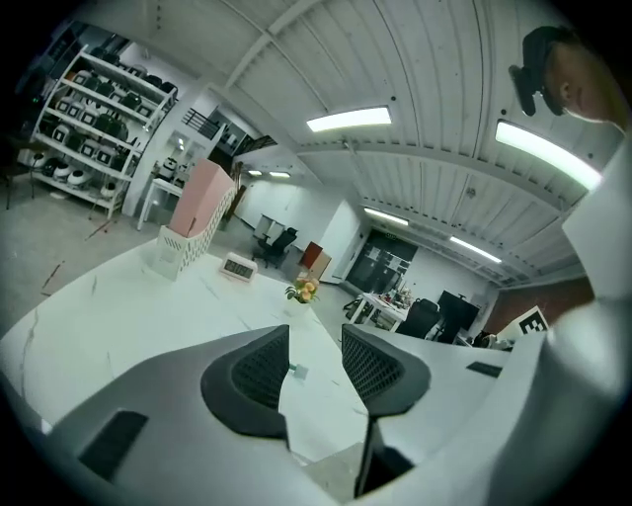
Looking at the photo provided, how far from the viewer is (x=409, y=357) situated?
0.173 ft

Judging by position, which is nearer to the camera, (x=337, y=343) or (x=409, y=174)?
(x=337, y=343)

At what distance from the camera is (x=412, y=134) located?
4.839 feet

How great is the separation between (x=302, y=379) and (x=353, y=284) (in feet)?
15.62

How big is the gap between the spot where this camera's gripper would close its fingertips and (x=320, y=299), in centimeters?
313.4

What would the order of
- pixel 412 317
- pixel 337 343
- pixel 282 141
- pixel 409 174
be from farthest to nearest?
1. pixel 282 141
2. pixel 409 174
3. pixel 412 317
4. pixel 337 343

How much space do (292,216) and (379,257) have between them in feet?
9.82

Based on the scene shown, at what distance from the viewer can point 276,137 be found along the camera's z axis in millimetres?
2668

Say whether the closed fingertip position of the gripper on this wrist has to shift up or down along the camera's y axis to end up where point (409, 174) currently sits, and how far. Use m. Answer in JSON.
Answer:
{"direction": "up", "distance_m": 1.500}

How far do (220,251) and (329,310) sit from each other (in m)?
2.35

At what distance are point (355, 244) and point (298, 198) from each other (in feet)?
7.67

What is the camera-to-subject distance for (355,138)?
6.955 feet

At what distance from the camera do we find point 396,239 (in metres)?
4.44

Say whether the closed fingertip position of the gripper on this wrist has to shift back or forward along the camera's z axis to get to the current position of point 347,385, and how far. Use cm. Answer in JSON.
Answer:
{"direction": "forward", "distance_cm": 18.0}

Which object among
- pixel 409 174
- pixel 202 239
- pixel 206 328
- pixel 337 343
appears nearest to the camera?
pixel 206 328

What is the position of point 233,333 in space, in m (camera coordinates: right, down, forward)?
(-0.190, 0.184, 0.290)

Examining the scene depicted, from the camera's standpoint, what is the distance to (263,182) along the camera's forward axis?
5091 millimetres

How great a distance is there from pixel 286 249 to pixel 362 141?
2829 mm

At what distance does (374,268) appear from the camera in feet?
15.04

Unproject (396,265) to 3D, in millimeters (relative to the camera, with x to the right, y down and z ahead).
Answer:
(2453, 377, 4270)

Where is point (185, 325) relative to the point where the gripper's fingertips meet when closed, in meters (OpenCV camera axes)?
(-0.273, 0.093, 0.114)

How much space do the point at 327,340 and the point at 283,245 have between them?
317.4 cm

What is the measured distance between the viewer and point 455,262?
349.6cm

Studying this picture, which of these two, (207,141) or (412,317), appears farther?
(207,141)

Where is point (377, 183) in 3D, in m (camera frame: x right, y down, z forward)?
(1.407, -1.620, 3.127)

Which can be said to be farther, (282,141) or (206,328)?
(282,141)

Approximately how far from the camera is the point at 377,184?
10.379 ft
